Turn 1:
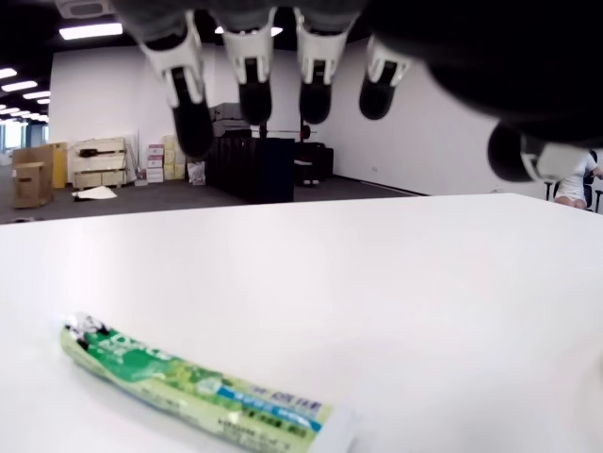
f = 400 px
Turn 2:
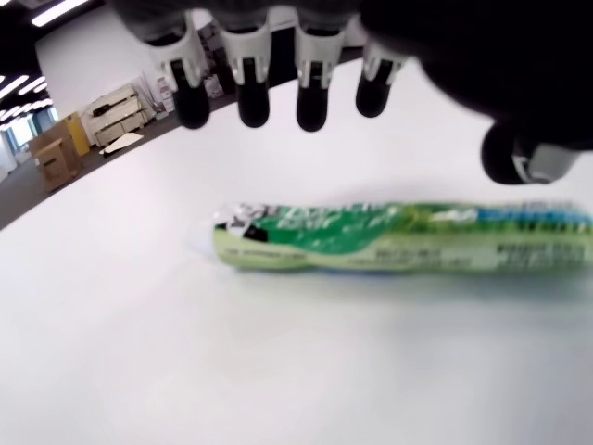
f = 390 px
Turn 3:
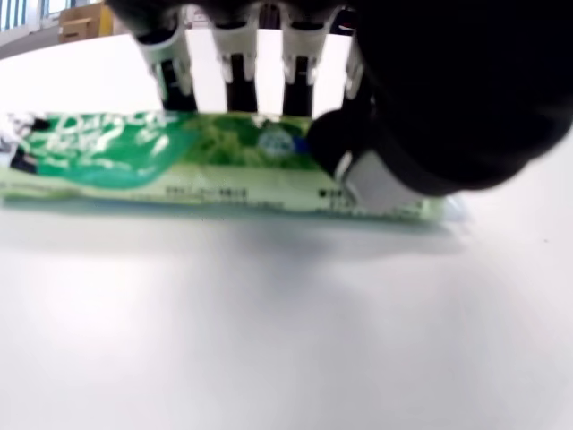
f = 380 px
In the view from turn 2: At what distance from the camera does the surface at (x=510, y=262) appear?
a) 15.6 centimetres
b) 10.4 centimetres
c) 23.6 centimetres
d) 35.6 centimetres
b) 10.4 centimetres
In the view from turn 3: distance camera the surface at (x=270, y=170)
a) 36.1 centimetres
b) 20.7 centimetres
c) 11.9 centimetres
c) 11.9 centimetres
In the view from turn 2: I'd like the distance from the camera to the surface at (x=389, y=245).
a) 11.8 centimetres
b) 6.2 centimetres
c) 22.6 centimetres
a) 11.8 centimetres
